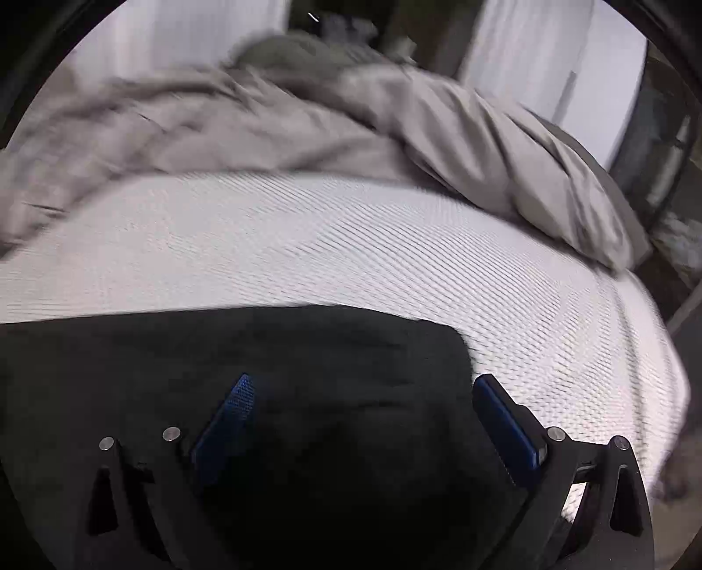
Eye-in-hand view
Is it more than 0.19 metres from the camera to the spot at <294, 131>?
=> yes
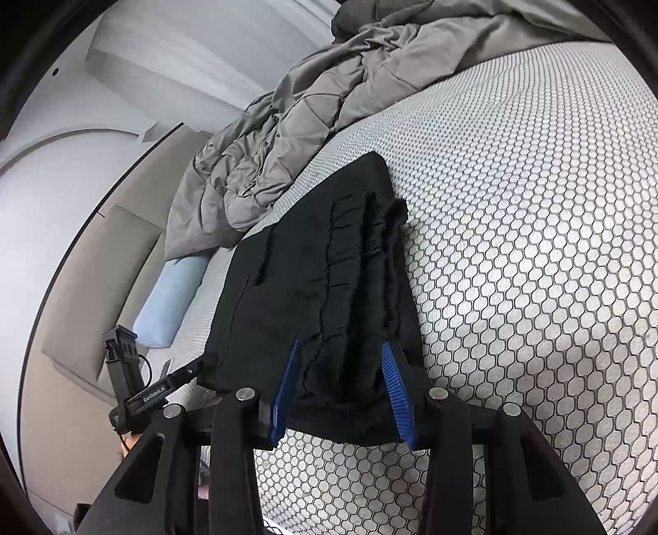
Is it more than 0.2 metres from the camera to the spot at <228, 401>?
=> no
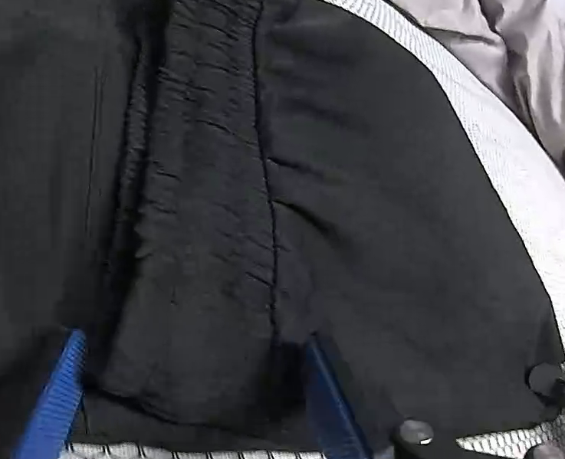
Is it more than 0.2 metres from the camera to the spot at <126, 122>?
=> no
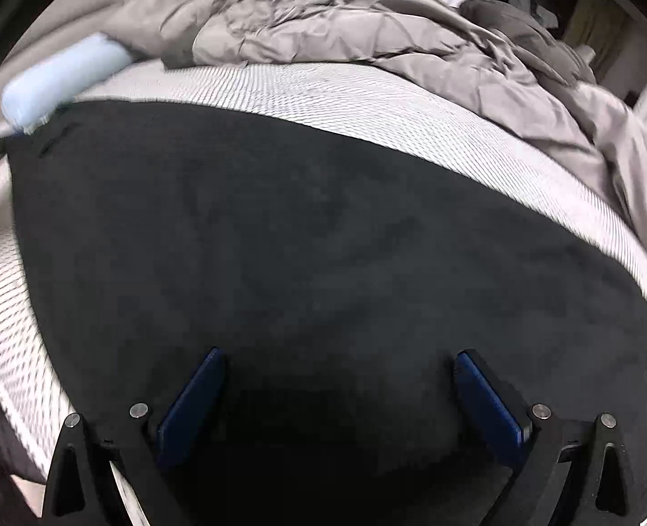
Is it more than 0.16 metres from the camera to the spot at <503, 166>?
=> yes
